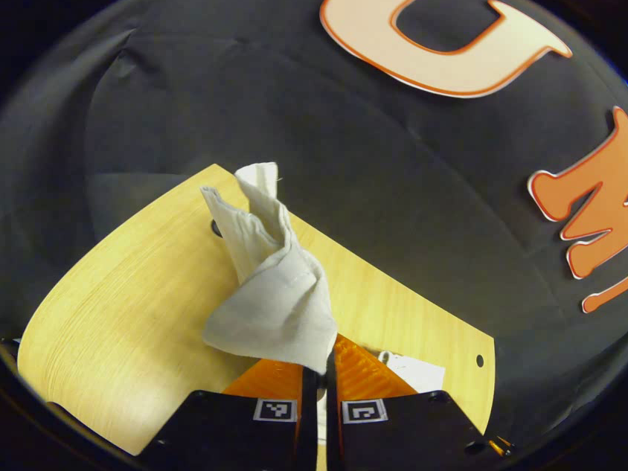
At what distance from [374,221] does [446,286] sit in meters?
0.297

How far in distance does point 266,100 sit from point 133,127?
12.22 inches

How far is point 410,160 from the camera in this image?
1.187ft

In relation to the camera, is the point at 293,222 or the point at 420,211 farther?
the point at 293,222

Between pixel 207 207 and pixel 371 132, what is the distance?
36.6 cm

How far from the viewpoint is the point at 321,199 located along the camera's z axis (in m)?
0.496

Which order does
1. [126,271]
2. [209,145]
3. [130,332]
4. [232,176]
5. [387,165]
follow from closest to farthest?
[130,332] → [126,271] → [387,165] → [209,145] → [232,176]

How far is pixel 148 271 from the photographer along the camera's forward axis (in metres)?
0.318

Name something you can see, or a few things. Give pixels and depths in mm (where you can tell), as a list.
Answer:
- black cloth wall (291, 109): 366 mm
- white trousers (277, 289)
- wooden desk (127, 318): 251 mm

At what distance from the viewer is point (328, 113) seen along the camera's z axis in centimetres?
35.2

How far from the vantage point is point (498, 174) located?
0.308 meters

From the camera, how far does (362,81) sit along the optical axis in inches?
11.45

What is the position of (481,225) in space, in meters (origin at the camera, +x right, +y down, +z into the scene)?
(0.332, -0.022, 0.390)

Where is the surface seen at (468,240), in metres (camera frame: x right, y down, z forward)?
(0.325, 0.014, 0.427)

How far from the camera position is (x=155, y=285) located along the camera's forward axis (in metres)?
0.312

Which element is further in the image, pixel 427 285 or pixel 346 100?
pixel 427 285

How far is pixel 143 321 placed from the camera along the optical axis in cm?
26.5

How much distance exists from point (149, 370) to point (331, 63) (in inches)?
23.04
